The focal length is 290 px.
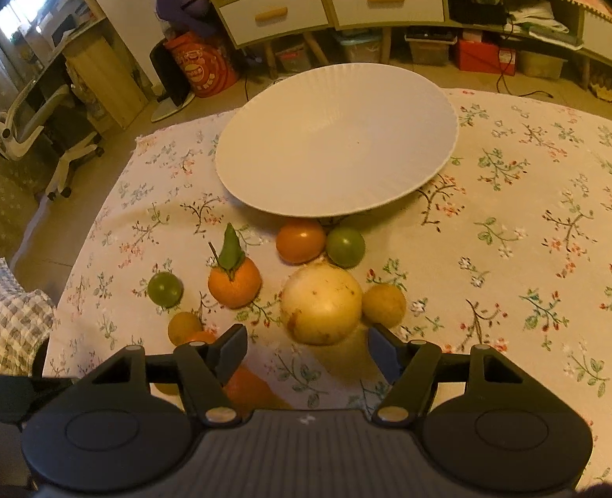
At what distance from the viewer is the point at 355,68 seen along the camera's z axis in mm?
269

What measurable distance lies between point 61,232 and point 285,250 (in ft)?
4.97

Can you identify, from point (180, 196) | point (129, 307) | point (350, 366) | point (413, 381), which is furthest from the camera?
point (180, 196)

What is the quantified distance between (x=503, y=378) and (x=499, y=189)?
179mm

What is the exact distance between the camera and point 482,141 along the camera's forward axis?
8.63 inches

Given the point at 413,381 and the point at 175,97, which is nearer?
the point at 413,381

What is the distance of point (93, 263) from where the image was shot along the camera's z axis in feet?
0.95

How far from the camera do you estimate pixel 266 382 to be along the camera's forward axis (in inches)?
6.36

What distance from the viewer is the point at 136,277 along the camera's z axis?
10.16 inches

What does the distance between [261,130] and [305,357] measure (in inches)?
8.41

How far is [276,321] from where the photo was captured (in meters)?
0.20

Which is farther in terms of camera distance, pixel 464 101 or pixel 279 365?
pixel 464 101

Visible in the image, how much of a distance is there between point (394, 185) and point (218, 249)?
0.505 ft

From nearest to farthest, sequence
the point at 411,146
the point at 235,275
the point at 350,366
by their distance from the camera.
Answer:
1. the point at 350,366
2. the point at 235,275
3. the point at 411,146

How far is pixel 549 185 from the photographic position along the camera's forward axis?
177 mm

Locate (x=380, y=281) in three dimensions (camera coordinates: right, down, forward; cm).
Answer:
(4.9, 2.1, 18.6)

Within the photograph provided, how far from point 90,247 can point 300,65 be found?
104.4 cm

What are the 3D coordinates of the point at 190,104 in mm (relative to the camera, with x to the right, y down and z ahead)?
(-551, -700, 1200)

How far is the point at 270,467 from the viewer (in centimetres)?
4.0

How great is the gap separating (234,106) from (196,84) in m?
0.31

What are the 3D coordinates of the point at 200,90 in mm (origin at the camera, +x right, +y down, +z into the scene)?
(-489, -741, 1146)

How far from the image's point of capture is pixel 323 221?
0.23m

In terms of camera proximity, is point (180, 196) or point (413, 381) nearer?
point (413, 381)
